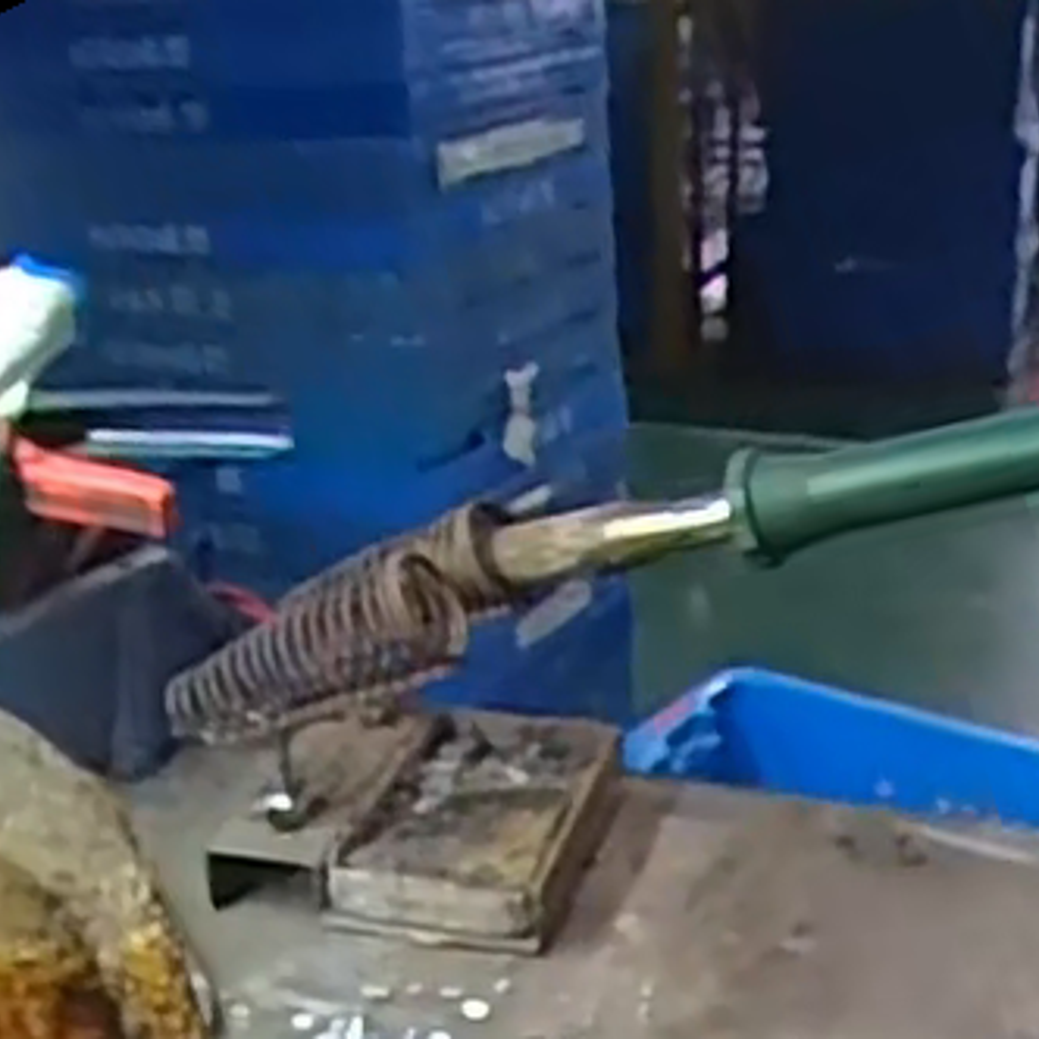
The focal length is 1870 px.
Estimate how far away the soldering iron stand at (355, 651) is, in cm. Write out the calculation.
Endpoints: (337, 562), (537, 953)
Real size ≈ 13.5 cm
Size in pixels = √((537 - 337)² + (953 - 562)²) = 439 px
Depth = focal length · real size / size in pixels = 1870 · 13.5 / 439 = 57.5 cm
